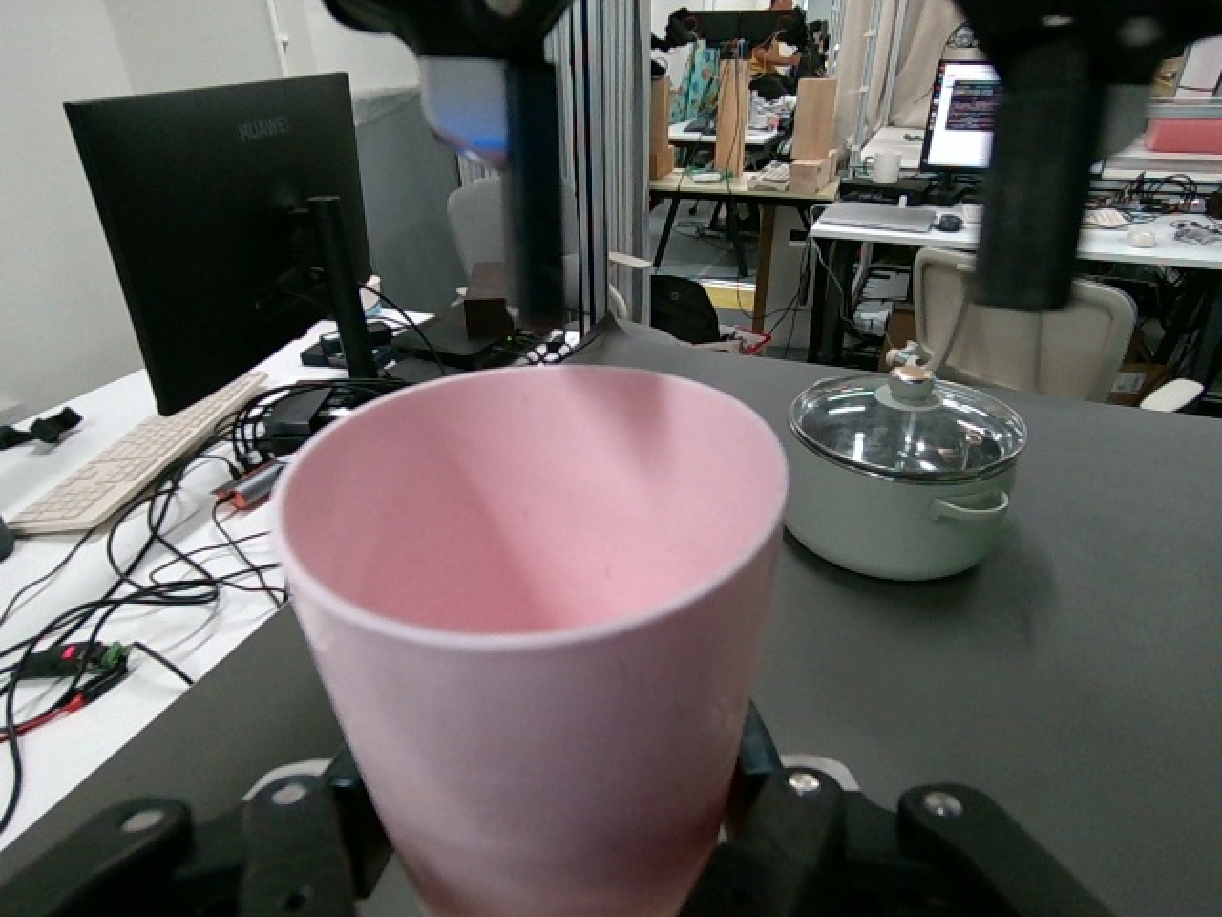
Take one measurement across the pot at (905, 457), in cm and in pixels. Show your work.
Real size ≈ 21.5 cm
Edge pixels: (870, 573), (922, 370)
Size in the image = √((922 − 870)² + (573 − 370)²) = 210 px
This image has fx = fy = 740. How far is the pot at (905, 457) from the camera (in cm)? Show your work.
Depth = focal length × real size ÷ size in the image = 740 × 21.5 ÷ 210 = 75.8 cm
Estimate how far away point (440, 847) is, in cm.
10.0
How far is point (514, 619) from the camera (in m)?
0.152
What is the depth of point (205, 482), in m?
0.966
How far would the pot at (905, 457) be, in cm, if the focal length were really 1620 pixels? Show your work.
Depth = focal length × real size ÷ size in the image = 1620 × 21.5 ÷ 210 = 165.9 cm
